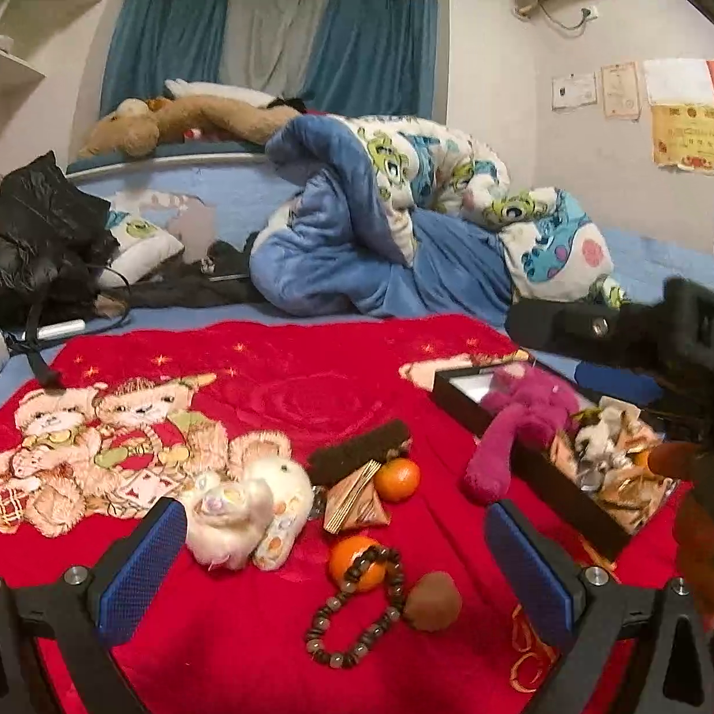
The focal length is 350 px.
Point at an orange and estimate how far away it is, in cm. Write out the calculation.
Pixel: (396, 480)
Edges: (383, 465), (411, 494)
Apparent size = sqrt((411 - 383)**2 + (494 - 465)**2) = 40 px
True size ~ 3.5 cm
Depth = focal length * true size / apparent size = 350 * 3.5 / 40 = 30.6 cm
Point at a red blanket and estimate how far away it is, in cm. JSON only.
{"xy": [217, 660], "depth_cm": 15.1}
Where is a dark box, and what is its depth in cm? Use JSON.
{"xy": [557, 490], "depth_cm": 27.3}
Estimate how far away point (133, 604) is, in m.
0.07
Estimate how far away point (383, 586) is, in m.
0.21
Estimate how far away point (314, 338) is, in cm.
63.9
